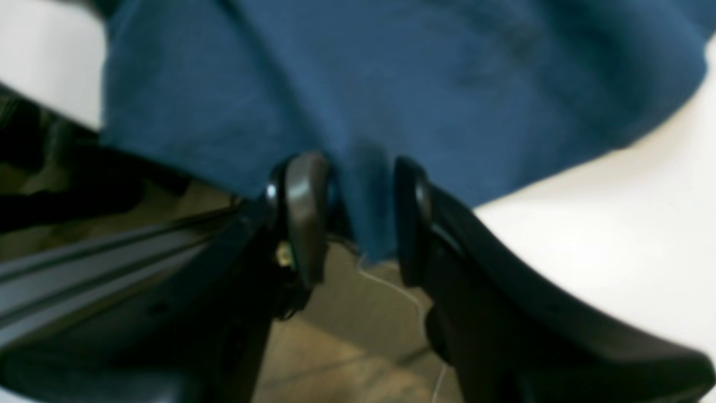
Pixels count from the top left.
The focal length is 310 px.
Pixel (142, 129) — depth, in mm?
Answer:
137
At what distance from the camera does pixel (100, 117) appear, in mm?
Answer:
160
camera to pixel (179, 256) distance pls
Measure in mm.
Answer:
260
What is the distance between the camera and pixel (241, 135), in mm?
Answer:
135
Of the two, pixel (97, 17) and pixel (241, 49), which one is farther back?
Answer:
pixel (97, 17)
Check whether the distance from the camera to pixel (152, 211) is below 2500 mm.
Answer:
Yes
